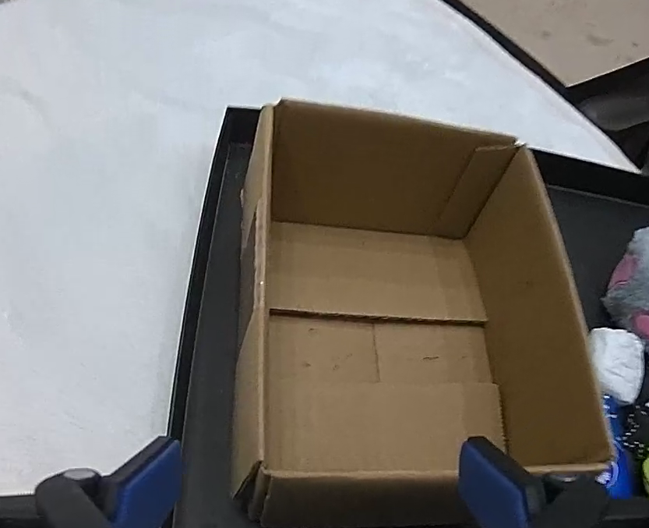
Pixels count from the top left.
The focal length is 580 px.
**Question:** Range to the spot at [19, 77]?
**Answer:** 44.6 centimeters.

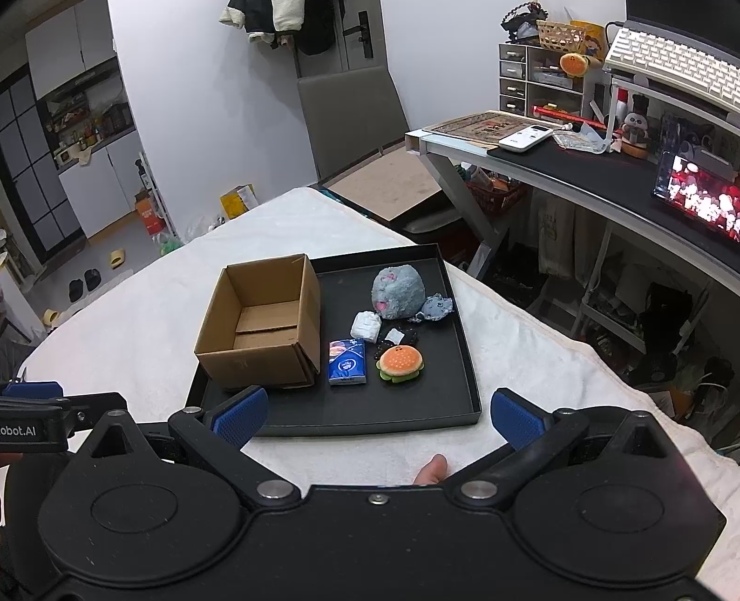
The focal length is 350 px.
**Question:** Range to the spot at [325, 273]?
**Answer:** 64.7 centimeters.

